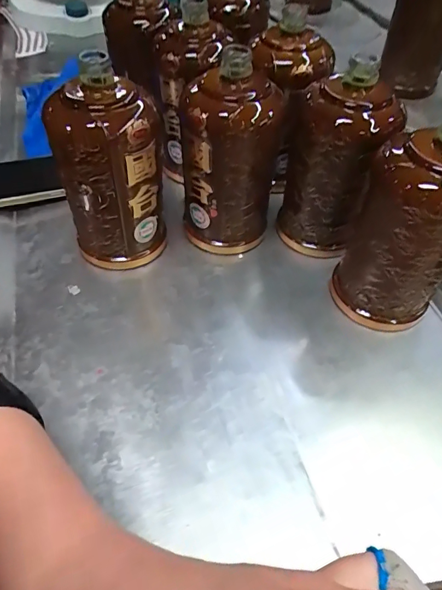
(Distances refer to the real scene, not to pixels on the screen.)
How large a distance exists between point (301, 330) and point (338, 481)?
134 millimetres

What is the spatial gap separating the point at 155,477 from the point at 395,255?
0.244m

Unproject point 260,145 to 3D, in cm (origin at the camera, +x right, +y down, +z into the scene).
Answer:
(3.4, -12.7, 35.7)

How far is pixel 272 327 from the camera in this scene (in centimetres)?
38.6

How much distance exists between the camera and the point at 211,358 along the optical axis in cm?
36.0

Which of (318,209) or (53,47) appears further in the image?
(53,47)

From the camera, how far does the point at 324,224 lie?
0.413m

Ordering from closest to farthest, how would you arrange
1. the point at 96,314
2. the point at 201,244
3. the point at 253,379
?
the point at 253,379, the point at 96,314, the point at 201,244

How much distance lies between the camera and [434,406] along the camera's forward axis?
0.344 metres

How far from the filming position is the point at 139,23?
0.475 m

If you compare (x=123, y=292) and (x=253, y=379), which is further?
(x=123, y=292)

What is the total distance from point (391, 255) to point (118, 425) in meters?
0.247

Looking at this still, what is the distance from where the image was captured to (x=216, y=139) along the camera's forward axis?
347 millimetres

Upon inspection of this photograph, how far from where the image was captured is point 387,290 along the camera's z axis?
0.349 m

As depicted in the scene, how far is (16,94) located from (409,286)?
0.644 meters

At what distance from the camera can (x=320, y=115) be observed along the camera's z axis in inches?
13.94

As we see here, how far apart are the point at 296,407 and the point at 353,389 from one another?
53 mm

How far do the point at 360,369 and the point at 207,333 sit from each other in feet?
0.448

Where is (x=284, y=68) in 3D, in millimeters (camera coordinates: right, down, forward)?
(63, -224, 415)

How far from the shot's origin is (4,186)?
484mm

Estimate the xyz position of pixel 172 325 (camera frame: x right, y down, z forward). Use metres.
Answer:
(-0.044, 0.028, 0.379)

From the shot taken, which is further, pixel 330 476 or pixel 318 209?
pixel 318 209

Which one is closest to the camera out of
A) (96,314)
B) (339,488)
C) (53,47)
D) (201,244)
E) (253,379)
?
(339,488)
